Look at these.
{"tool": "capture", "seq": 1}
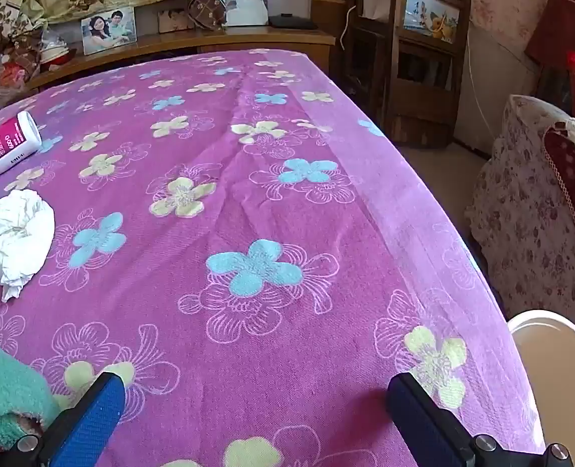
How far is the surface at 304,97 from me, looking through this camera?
~12.9 inches
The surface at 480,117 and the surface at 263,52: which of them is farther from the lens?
The surface at 480,117
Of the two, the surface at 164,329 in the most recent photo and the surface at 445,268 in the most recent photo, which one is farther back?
The surface at 445,268 in the most recent photo
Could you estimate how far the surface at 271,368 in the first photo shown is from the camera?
~4.3 inches
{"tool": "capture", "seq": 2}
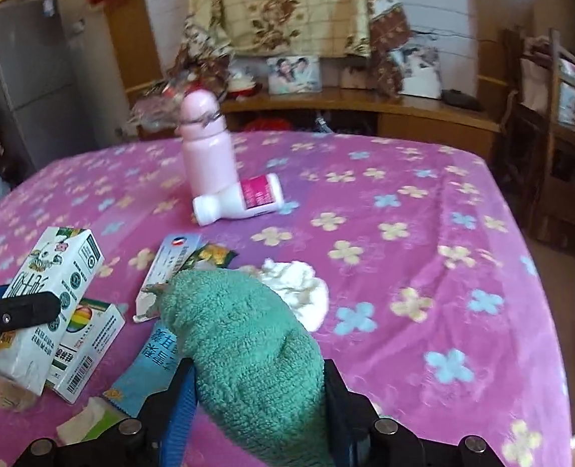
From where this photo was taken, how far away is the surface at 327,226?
~14.9 inches
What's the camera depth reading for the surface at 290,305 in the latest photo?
~9.9 inches
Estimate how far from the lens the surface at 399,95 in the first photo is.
~43.1 inches
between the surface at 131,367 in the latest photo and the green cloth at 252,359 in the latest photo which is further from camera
The surface at 131,367 in the latest photo
